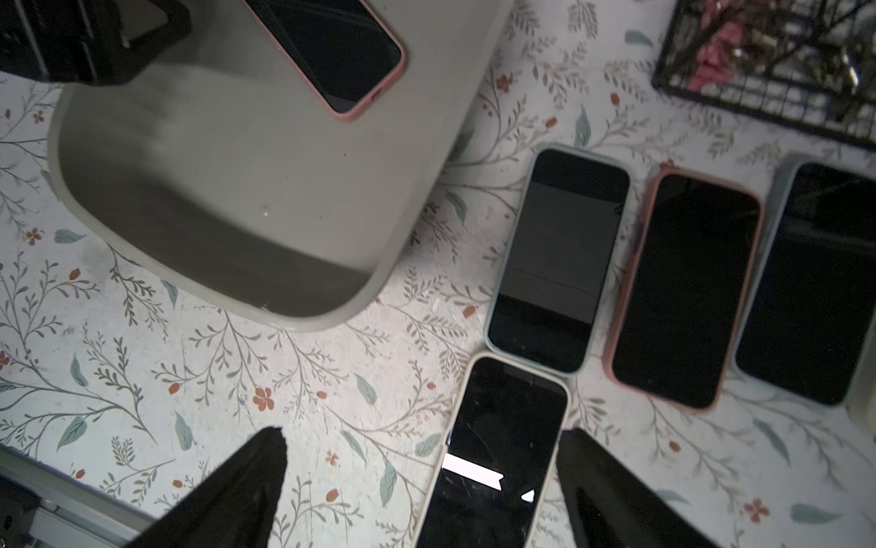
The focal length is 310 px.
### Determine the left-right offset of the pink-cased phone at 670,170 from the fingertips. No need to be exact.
right by 0.18 m

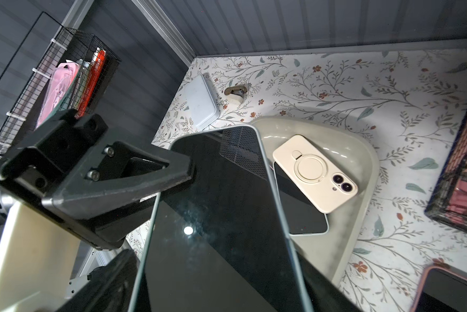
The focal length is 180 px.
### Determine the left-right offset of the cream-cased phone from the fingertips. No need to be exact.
right by 0.20 m

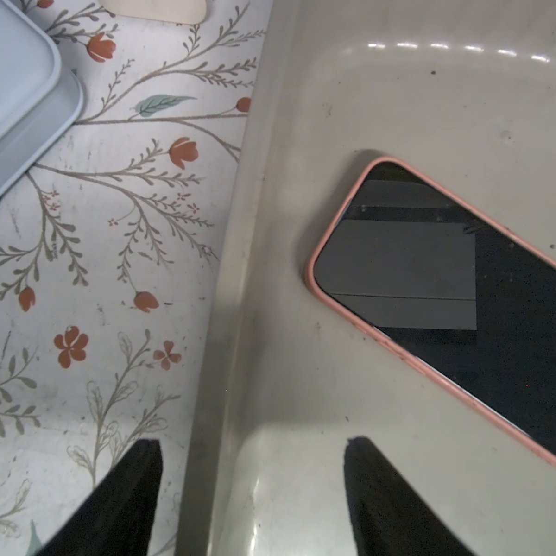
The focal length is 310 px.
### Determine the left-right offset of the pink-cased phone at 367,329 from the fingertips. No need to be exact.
right by 0.05 m

